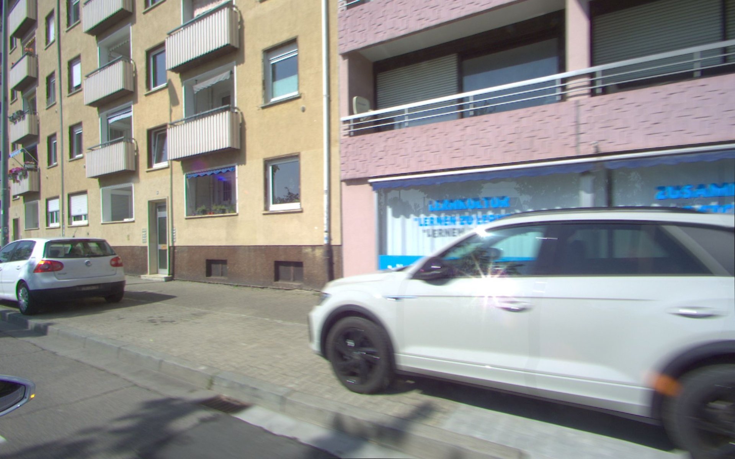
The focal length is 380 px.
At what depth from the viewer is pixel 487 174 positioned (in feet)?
22.8

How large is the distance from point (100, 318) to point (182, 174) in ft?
21.2

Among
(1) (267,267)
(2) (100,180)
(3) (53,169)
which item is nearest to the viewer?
(1) (267,267)

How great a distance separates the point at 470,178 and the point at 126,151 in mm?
12378

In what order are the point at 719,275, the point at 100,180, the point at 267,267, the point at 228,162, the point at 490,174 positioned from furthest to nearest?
the point at 100,180 → the point at 228,162 → the point at 267,267 → the point at 490,174 → the point at 719,275

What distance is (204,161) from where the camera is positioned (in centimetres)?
1157

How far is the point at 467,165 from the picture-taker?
7.22 meters

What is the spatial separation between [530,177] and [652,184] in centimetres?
185

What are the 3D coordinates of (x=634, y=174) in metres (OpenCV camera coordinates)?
(4.42, -0.98, 6.22)

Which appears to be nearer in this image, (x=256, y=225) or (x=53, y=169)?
(x=256, y=225)

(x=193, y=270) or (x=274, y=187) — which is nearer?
(x=274, y=187)

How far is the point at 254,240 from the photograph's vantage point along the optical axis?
34.1ft

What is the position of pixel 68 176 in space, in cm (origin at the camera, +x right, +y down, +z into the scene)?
(-1347, -261, 1690)

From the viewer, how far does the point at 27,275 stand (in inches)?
285

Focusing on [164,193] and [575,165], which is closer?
[575,165]

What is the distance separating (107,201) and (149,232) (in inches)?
146

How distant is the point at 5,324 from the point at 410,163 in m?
8.27

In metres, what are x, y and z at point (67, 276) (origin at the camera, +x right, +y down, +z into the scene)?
(-5.97, 0.77, 7.47)

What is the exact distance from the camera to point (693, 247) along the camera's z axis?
2206 millimetres

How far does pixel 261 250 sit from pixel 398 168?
4.57 metres

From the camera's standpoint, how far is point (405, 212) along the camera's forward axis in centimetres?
828

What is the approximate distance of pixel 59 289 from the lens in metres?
7.31

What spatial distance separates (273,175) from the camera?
33.6 feet
